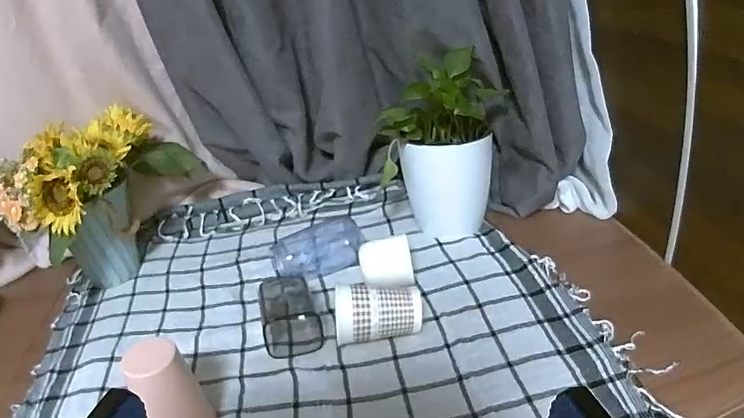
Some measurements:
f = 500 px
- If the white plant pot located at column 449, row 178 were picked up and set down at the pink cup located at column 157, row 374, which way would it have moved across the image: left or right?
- left
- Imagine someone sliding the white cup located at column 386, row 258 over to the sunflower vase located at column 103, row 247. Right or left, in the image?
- left
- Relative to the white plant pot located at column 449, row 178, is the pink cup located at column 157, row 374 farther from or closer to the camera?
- closer
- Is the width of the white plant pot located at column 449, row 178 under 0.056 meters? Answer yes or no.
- no
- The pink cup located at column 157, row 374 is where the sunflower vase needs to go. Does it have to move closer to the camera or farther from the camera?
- closer
